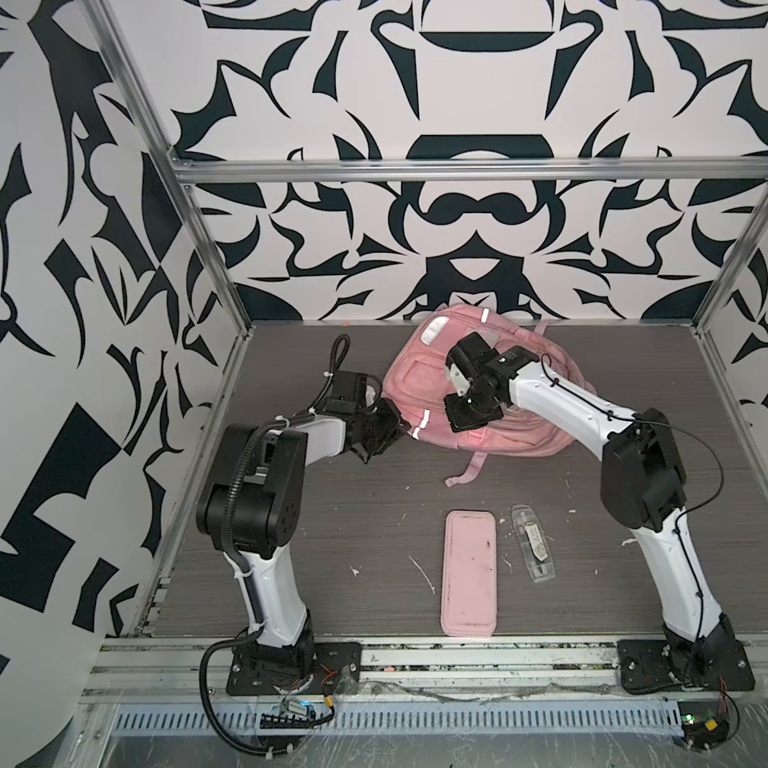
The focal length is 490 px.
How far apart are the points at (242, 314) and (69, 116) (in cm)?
56.9
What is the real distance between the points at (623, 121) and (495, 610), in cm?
89.5
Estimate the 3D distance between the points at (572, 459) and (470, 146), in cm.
66.1
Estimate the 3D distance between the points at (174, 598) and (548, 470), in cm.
71.3
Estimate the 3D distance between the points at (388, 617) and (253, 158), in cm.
89.2
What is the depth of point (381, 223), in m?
1.075
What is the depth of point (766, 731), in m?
0.707
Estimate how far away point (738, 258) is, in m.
1.110
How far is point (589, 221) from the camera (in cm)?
107.9
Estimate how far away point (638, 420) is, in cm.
59.6
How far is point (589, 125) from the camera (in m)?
0.914
